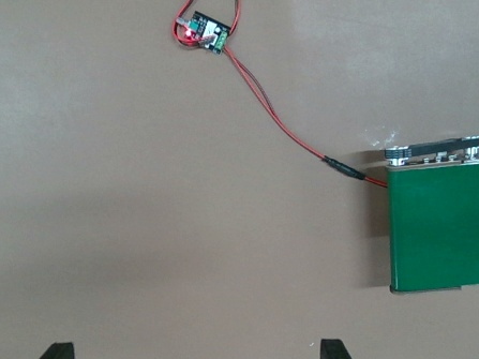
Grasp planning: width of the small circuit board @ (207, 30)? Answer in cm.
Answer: ~3.3 cm
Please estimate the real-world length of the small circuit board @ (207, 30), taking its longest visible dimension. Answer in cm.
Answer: ~5.0 cm
